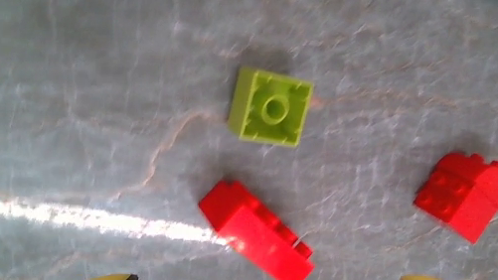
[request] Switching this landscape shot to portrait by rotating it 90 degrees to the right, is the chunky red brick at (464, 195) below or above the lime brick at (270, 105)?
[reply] below
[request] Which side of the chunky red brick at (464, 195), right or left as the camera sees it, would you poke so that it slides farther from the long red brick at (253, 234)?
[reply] left
